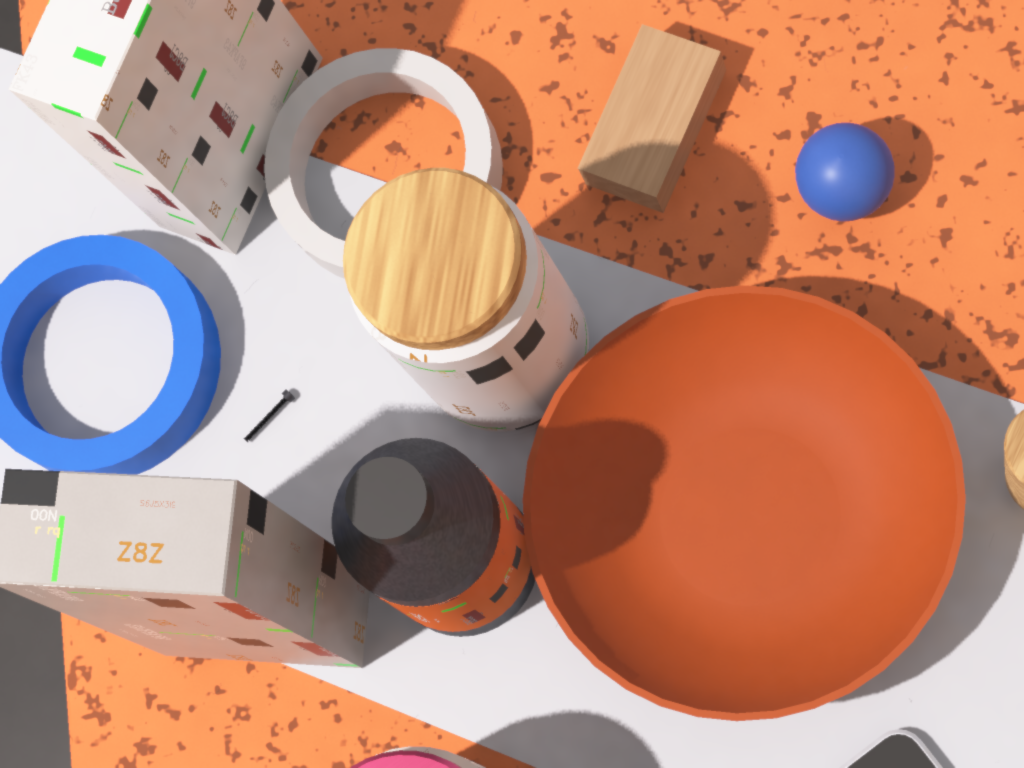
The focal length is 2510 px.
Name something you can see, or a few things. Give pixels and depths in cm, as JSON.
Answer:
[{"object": "box", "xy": [180, 566], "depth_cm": 84.9}]

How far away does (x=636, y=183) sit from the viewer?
1.028 m

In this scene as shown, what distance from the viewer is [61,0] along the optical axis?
0.927 meters

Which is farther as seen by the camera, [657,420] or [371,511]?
[657,420]

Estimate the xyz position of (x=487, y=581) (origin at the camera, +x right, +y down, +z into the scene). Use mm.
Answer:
(-9, 75, 952)

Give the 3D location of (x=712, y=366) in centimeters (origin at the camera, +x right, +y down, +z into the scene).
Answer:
(8.1, -0.7, 101.0)

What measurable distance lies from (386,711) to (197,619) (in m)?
0.132

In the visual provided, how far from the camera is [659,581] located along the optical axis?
1.003m

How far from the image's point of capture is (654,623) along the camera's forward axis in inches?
39.07

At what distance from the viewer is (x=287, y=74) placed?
3.480 ft

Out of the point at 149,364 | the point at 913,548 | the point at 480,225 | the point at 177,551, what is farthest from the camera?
the point at 149,364

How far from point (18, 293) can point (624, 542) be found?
280 millimetres

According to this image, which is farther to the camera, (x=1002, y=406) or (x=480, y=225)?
(x=1002, y=406)

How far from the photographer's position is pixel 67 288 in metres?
1.083

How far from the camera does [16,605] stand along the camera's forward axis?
182.9 cm

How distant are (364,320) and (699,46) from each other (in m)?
0.207

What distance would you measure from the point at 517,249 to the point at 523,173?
0.535 ft

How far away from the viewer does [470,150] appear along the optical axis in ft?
3.416
